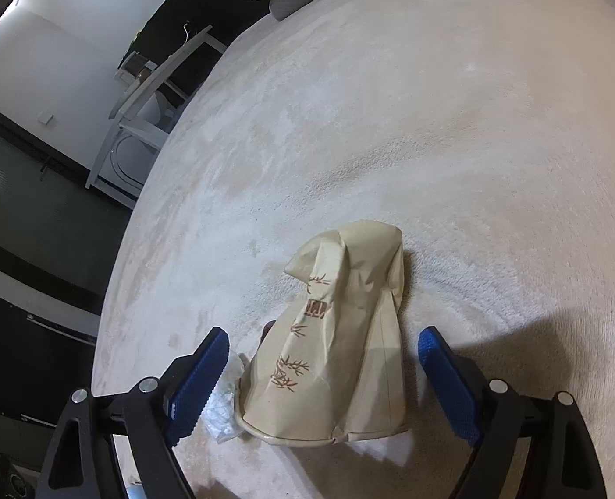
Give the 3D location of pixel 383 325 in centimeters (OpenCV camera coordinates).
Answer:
(2.9, 2.9, 9.7)

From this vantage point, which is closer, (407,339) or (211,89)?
(407,339)

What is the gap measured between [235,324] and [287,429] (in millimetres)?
123

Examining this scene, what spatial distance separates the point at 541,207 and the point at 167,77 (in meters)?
1.342

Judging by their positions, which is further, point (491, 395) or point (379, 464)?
point (379, 464)

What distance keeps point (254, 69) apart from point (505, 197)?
1.892ft

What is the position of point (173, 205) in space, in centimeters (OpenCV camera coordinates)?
(-20.3, -6.8, 37.1)

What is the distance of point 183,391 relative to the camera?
7.1 centimetres

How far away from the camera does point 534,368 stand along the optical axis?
0.070 m

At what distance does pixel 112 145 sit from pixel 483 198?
120.9 cm

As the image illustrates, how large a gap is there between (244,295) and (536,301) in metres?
0.180

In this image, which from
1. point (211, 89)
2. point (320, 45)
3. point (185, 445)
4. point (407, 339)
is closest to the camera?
point (407, 339)

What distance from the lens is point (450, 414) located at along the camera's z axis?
0.222ft

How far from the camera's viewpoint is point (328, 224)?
168 millimetres

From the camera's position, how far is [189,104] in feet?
2.780

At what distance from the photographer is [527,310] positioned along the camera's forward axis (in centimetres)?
8.1

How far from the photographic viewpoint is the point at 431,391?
96 mm

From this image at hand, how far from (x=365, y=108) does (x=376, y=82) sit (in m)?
0.036

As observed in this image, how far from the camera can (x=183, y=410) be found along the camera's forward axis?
6.8 centimetres

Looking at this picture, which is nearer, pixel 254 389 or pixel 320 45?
pixel 254 389

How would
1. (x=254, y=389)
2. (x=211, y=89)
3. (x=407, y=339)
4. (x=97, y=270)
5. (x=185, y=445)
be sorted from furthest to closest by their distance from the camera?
(x=97, y=270), (x=211, y=89), (x=185, y=445), (x=407, y=339), (x=254, y=389)

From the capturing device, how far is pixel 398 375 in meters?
0.091

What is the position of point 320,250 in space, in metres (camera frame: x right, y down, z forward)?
(0.005, 0.000, 0.098)
